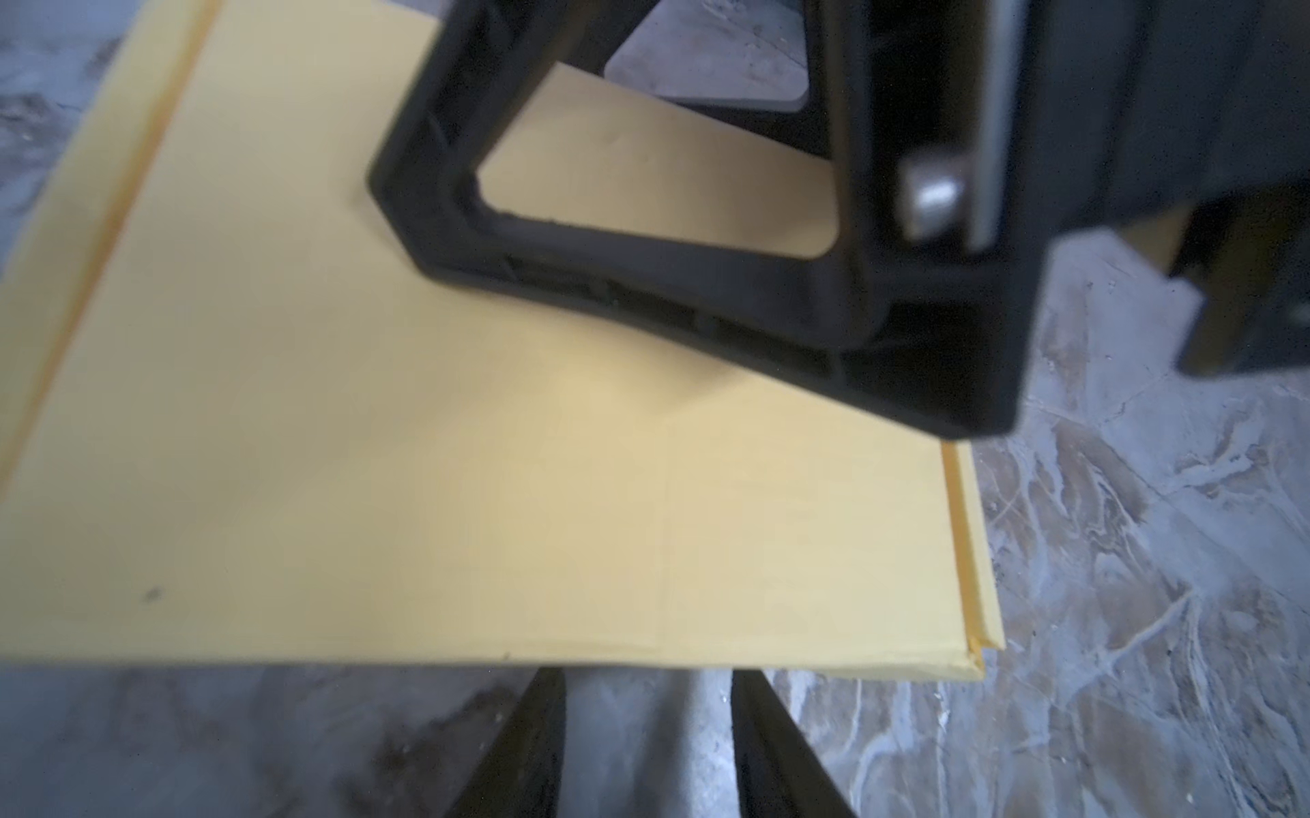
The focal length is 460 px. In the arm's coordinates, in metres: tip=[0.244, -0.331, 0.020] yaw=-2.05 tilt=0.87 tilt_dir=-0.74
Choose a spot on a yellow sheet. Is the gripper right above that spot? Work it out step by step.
Yellow sheet: at (575, 447)
Going straight down, the gripper lands at: (628, 689)
Gap right in the picture ≈ -0.021 m
Gap up in the picture ≈ 0.039 m
Picture right, in the arm's axes = (cos(yaw), sin(yaw)) = (cos(-2.05), sin(-2.05)) = (-0.461, -0.887)
Picture up, in the arm's axes = (-sin(yaw), cos(yaw)) = (0.887, -0.461)
Move = gap right × picture right + gap up × picture up = -0.021 × (-0.461, -0.887) + 0.039 × (0.887, -0.461) = (0.044, 0.001) m
Target = tip + move = (0.244, -0.331) + (0.044, 0.001) = (0.288, -0.330) m
Distance to move = √(0.044² + 0.001²) = 0.044 m
Lined up (within 0.02 m)? 0.044 ≥ 0.02, so no
